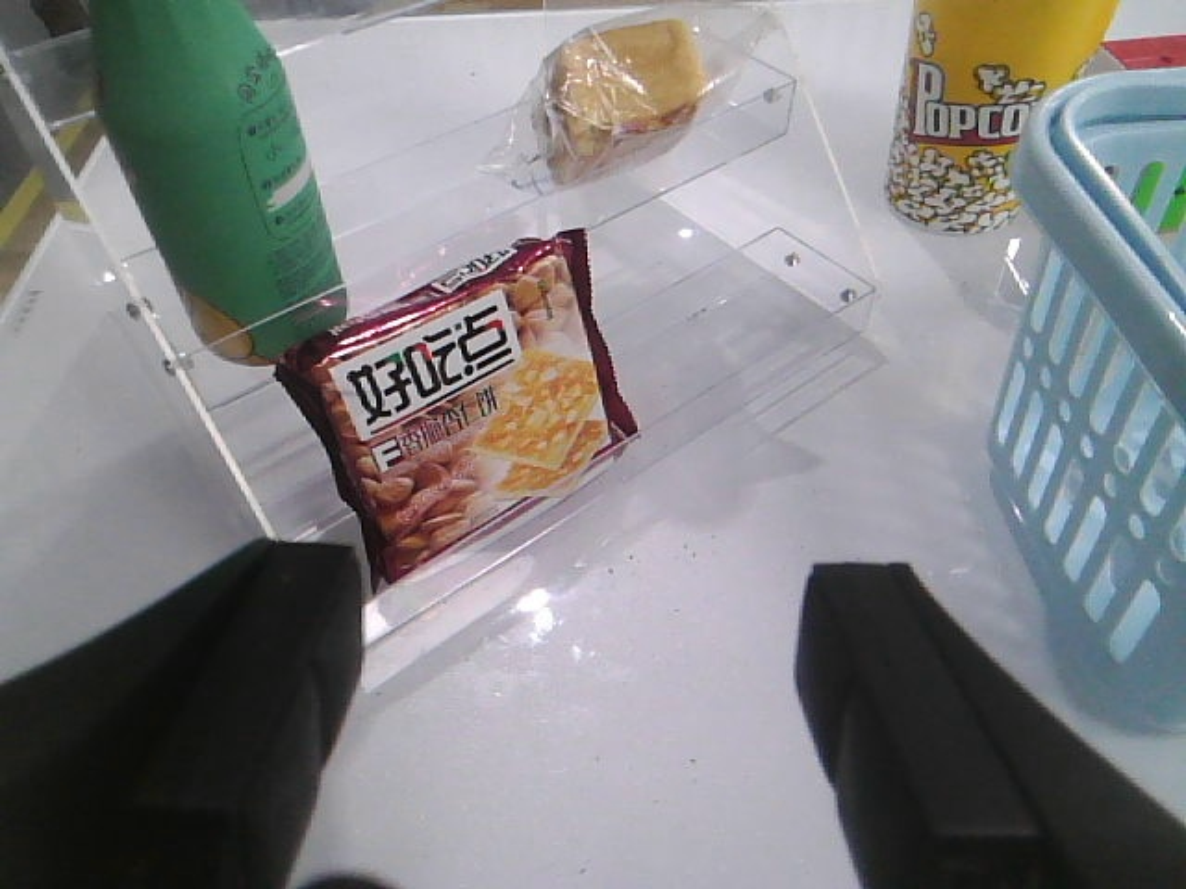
Which way, left or right, should the popcorn cup be dragged across the image to reach the snack packet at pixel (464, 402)?
Answer:
left
Determine if the green bottle sits right or left of the snack packet in the picture.
Answer:
left
Considering only the image's vertical axis, to reach the snack packet, which way does the green bottle need to move?
Answer:
down
